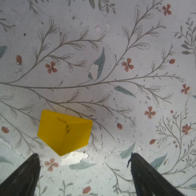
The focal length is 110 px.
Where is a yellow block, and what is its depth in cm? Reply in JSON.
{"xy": [64, 131], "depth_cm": 9.6}
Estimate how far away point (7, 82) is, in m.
0.115
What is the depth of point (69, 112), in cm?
12.6
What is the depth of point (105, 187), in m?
0.140
